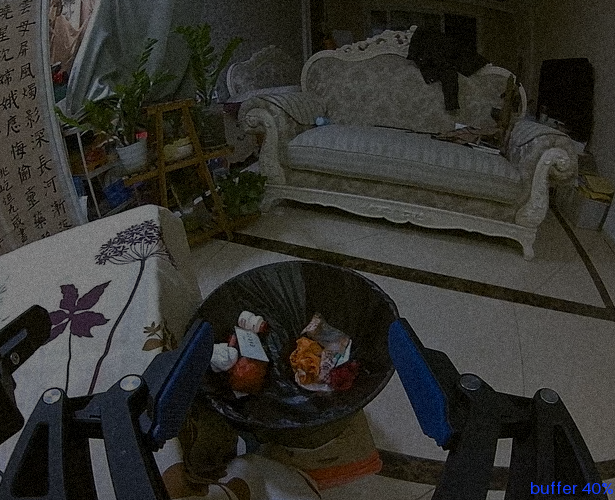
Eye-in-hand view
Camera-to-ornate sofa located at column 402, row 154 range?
135.3 cm
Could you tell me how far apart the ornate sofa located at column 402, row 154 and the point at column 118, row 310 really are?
138.1 cm
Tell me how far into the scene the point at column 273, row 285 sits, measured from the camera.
45.5 cm
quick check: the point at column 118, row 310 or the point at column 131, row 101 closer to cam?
the point at column 118, row 310
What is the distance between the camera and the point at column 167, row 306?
31.0 cm
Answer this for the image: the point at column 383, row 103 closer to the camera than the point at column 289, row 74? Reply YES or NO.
YES
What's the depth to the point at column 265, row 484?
24.3 cm
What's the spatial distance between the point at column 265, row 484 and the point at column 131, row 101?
138.6 cm
